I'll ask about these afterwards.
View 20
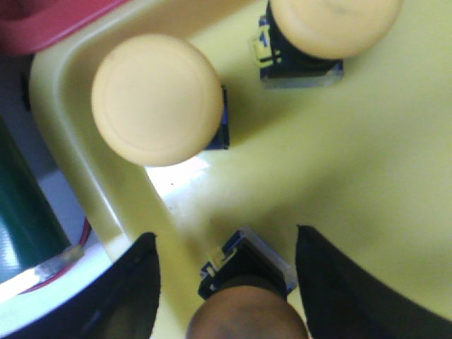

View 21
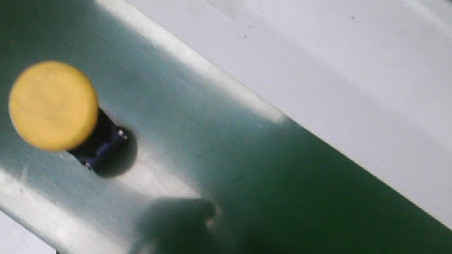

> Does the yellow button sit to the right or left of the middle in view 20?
left
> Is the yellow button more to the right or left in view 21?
left
